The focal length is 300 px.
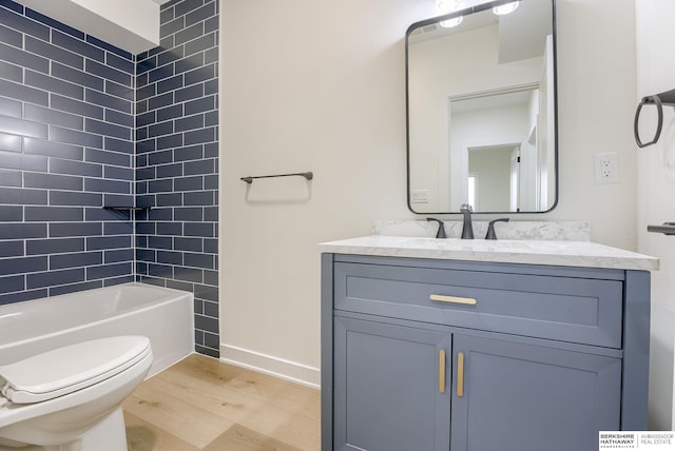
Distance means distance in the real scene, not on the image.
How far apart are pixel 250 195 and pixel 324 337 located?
3.82 ft

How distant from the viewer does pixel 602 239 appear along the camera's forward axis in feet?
3.89

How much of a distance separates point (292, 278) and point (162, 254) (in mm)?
1197

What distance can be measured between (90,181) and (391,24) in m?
2.31

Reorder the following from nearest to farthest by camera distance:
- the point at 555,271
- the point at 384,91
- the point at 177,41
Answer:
the point at 555,271 → the point at 384,91 → the point at 177,41

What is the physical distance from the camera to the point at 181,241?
2.21 meters

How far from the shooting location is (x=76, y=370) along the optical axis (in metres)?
0.99

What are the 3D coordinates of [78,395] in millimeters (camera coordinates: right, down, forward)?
(-803, 528, 932)

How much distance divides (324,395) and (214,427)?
2.30 ft

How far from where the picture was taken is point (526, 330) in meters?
0.83

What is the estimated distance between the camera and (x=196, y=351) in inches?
86.1

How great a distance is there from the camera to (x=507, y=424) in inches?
33.4

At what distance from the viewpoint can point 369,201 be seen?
160 cm

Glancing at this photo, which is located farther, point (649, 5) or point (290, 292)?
point (290, 292)

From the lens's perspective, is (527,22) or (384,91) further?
(384,91)

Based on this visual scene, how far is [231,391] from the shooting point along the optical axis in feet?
5.62

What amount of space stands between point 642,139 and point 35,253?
3.23 m

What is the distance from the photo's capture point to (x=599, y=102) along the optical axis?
3.88 feet

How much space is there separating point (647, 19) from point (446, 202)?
0.91 meters

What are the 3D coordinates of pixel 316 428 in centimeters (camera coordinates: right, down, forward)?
(-10, 96, 142)

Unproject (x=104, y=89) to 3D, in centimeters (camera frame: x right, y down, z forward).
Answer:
(-175, -103, 226)

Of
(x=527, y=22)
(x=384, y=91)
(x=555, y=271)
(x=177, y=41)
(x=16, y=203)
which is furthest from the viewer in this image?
(x=177, y=41)

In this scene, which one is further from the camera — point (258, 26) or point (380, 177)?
point (258, 26)
